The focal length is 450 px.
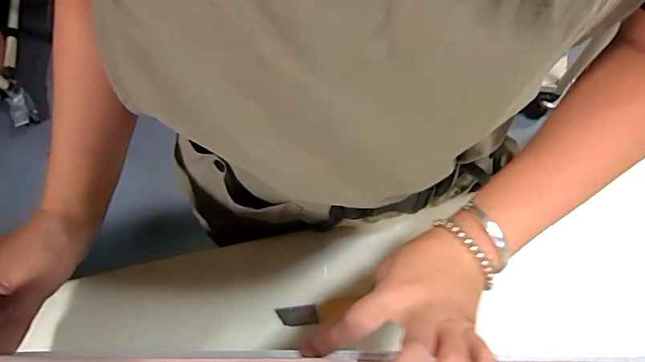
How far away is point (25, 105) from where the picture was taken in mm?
1231

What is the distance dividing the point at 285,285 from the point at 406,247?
153 mm

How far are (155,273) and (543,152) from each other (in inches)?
14.63

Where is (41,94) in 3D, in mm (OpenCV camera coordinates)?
(-783, -240, 1267)

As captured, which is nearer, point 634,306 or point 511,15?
point 511,15

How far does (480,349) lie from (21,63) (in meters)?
1.411

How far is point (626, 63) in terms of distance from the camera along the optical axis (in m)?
0.275

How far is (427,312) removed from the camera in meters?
0.288

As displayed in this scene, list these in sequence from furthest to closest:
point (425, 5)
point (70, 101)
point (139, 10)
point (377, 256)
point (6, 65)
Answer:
point (6, 65) > point (377, 256) > point (70, 101) > point (139, 10) > point (425, 5)

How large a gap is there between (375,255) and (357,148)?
0.709 feet

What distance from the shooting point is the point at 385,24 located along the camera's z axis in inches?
6.81

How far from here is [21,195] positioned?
4.381 ft

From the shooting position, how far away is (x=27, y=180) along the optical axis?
134.7 cm

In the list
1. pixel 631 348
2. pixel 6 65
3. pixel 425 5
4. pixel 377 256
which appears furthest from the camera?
pixel 6 65

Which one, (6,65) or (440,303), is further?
(6,65)

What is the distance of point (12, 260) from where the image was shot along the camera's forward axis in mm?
327

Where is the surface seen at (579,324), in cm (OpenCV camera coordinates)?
(31.7, 17.7, 56.0)

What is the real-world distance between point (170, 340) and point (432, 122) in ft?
1.100

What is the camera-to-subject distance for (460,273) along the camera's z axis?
31.3 centimetres

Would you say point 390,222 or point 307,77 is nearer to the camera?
point 307,77

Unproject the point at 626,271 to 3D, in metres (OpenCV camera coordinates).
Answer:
(0.367, 0.110, 0.550)

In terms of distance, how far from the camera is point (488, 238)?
0.318 metres

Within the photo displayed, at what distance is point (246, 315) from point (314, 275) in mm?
73
